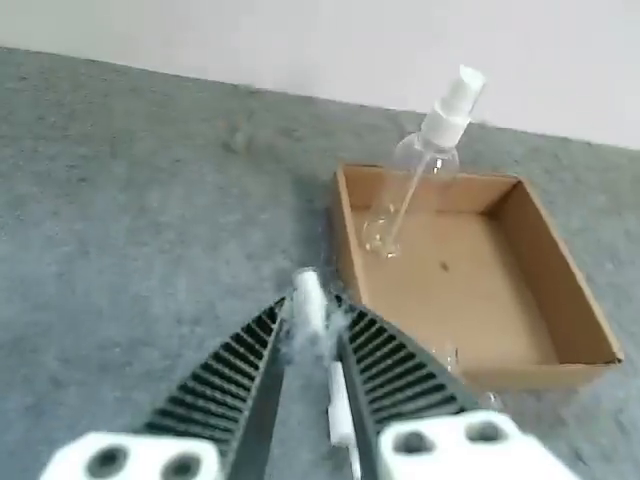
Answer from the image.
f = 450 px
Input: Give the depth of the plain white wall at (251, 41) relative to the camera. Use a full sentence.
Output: The plain white wall at (251, 41) sits 40.7 cm from the camera.
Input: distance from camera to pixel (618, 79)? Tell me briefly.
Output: The depth at pixel (618, 79) is 42.9 cm.
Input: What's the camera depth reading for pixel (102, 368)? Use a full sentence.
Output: As far as I can tell, pixel (102, 368) is 24.8 cm from the camera.
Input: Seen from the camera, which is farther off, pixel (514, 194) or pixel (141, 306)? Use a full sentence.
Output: Of pixel (514, 194) and pixel (141, 306), the more distant from the viewpoint is pixel (514, 194).
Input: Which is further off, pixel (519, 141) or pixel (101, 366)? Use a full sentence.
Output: Depth comparison of pixel (519, 141) and pixel (101, 366): the farther is pixel (519, 141).
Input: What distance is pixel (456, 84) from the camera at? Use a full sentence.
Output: Relative to the camera, pixel (456, 84) sits at a depth of 24.5 cm.
